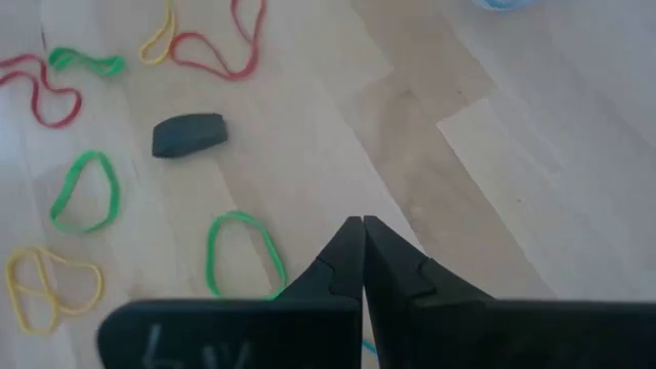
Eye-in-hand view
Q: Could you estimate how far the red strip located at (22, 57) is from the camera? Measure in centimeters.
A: About 29.2 centimeters.
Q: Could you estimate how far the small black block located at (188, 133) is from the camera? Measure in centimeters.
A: About 22.5 centimeters.
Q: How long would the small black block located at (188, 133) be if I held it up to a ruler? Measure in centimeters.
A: About 5.0 centimeters.
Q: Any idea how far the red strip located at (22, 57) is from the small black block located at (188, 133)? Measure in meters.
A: About 0.203 meters.
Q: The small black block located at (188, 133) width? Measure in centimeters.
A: About 2.5 centimeters.
